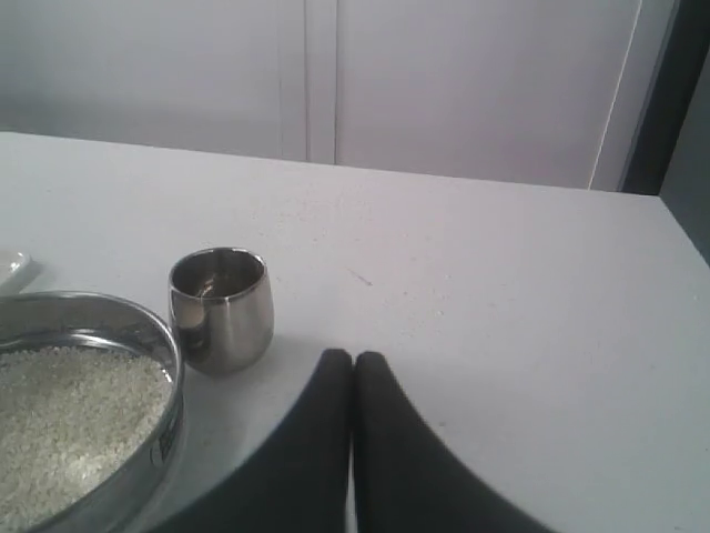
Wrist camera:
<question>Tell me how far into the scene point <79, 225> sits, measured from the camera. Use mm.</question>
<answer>about 618 mm</answer>
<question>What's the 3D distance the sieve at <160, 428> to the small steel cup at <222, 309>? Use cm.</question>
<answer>about 9.4 cm</answer>
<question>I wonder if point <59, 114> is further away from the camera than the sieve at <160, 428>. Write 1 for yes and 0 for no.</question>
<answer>1</answer>
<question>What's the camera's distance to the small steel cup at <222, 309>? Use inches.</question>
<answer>about 15.1 in</answer>
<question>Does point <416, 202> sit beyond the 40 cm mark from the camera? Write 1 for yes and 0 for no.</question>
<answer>1</answer>
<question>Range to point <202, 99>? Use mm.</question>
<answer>about 1183 mm</answer>
